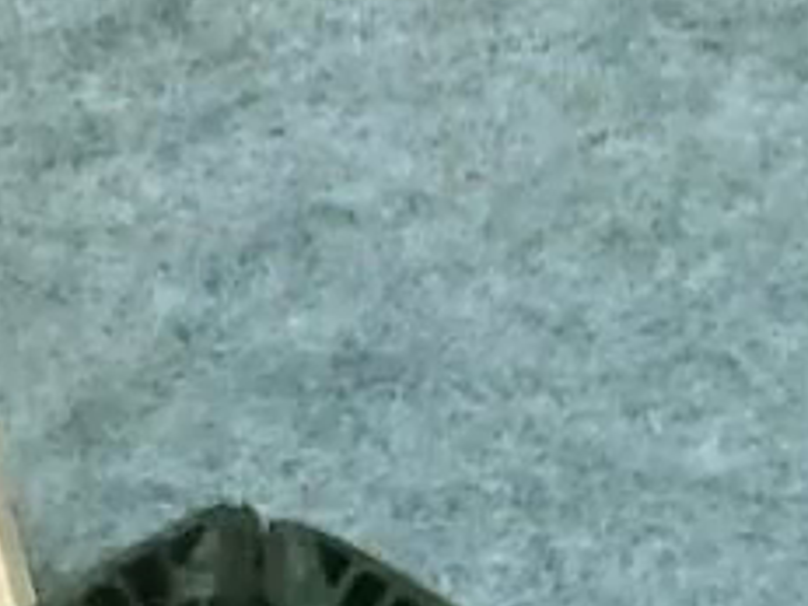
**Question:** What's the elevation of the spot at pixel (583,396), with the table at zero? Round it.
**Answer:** Around 0 cm.

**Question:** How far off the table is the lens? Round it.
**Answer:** Around 16 cm.

